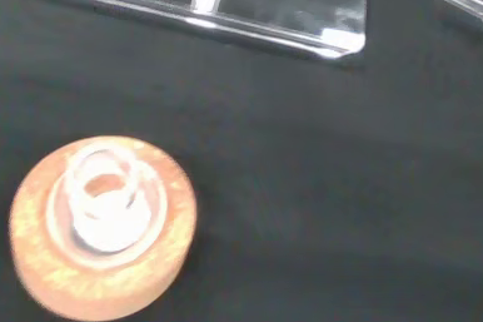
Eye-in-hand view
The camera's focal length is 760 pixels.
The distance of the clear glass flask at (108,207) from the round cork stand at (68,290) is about four centimetres.
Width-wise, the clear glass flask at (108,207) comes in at five centimetres.
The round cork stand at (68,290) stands three centimetres high.
